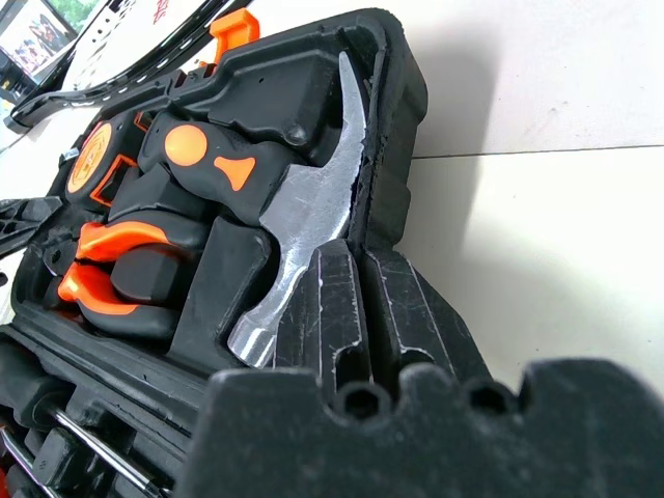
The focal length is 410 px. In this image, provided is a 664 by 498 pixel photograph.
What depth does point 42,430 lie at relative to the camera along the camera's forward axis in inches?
6.64

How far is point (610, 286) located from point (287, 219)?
8.5 centimetres

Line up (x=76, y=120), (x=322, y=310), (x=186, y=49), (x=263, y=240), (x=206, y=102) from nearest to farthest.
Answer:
1. (x=322, y=310)
2. (x=263, y=240)
3. (x=206, y=102)
4. (x=186, y=49)
5. (x=76, y=120)

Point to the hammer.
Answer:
(302,212)

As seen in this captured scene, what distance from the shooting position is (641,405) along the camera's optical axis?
45 mm

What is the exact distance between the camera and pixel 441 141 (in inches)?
5.42

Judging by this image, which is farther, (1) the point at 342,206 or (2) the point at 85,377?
(2) the point at 85,377

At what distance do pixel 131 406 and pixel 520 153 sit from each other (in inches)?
5.78

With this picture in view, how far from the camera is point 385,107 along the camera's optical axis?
11.2cm

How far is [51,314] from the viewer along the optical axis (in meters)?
0.188

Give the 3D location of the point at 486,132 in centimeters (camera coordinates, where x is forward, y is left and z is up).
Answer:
(12.9, -5.1, 3.6)

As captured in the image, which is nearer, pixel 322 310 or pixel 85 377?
pixel 322 310

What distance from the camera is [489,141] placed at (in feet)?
0.418

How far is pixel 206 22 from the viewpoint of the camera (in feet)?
0.954

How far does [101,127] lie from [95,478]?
0.171 meters

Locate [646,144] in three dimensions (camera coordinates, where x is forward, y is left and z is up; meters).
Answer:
(0.102, -0.081, 0.025)

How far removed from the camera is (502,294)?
0.107 metres

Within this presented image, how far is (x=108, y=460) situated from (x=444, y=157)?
15.3 centimetres
